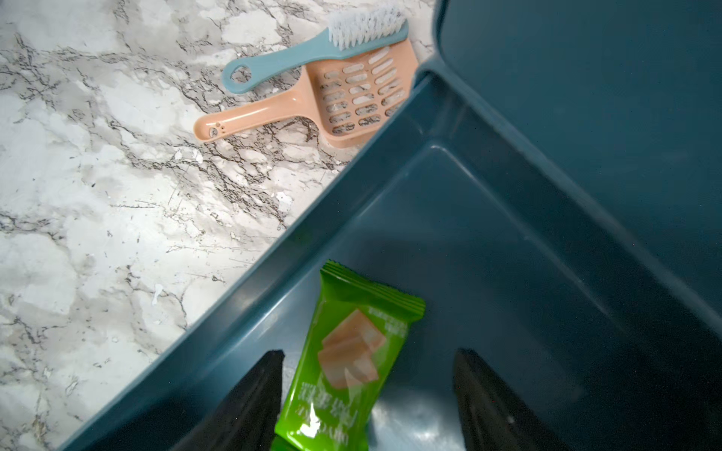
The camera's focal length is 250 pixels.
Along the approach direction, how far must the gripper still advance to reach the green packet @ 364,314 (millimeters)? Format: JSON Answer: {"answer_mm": 20}
